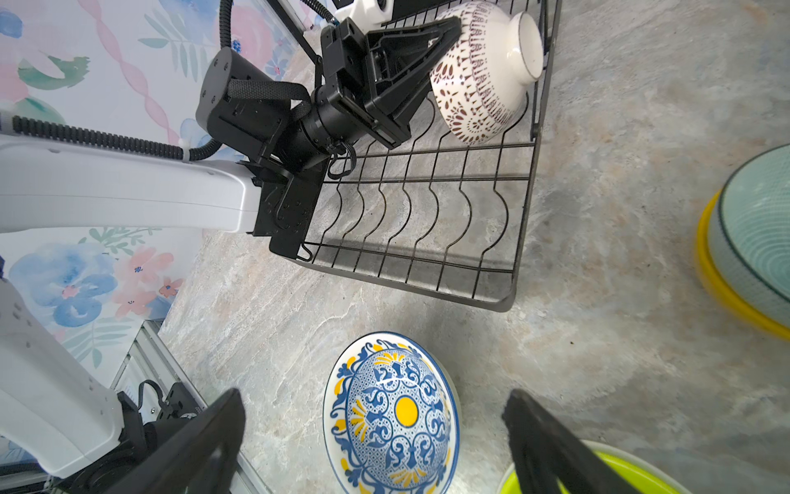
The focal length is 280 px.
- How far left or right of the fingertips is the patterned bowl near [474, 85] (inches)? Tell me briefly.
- Approximately 2.9 in right.
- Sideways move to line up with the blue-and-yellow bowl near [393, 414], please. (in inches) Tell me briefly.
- Just about 0.6 in right.
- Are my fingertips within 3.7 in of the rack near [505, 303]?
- No.
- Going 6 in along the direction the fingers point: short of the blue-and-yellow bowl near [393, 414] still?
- No.
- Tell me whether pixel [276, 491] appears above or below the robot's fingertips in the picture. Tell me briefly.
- Pixel [276, 491] appears below the robot's fingertips in the picture.
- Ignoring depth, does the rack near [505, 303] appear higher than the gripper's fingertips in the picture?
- Yes.
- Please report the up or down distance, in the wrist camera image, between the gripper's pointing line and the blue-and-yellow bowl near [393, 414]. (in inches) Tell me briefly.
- It's 6.4 in down.
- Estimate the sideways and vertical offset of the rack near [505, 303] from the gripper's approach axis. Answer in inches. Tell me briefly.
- It's 4.9 in right and 3.2 in down.
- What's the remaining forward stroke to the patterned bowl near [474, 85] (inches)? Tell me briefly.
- About 7.4 in along the axis.
